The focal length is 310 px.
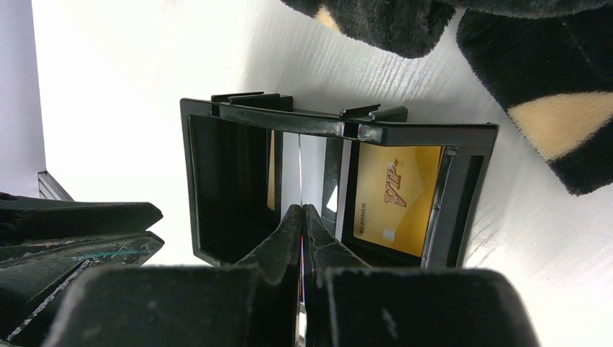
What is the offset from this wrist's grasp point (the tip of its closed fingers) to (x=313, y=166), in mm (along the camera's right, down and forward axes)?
(8, -22, 71)

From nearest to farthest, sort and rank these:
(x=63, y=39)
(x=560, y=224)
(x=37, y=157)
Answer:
(x=560, y=224) → (x=63, y=39) → (x=37, y=157)

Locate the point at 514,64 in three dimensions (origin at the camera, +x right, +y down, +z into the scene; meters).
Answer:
(0.106, -0.056, 0.156)

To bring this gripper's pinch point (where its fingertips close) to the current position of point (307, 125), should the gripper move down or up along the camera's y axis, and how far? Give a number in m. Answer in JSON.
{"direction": "up", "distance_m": 0.041}

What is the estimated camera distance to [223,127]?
0.224 meters

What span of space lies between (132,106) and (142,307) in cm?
40.3

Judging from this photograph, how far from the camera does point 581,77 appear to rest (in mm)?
144

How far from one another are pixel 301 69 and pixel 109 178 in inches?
14.49

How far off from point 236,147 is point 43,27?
429 mm

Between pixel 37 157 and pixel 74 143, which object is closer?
pixel 74 143

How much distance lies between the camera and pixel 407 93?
19.8 centimetres

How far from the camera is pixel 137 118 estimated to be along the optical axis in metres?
0.374

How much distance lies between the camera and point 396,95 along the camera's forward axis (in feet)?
0.665

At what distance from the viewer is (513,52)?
0.155 m

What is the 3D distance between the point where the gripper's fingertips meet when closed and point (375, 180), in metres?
0.091

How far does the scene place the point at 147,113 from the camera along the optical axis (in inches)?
14.16

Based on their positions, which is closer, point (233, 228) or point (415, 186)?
point (415, 186)

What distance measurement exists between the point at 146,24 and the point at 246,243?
25.4 cm

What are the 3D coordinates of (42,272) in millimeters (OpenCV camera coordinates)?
(-131, 49, 155)

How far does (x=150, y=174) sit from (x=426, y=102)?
335mm

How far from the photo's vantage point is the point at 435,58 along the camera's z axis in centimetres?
18.4

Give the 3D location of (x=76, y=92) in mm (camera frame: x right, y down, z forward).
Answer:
(-327, -118, 443)

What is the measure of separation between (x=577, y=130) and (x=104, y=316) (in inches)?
7.64

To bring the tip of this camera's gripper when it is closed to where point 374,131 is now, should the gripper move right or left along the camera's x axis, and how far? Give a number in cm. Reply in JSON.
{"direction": "right", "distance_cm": 3.2}

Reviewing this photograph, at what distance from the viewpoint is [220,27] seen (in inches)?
10.58

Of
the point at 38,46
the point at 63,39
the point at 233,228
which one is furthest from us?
the point at 38,46

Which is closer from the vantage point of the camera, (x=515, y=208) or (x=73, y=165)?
(x=515, y=208)
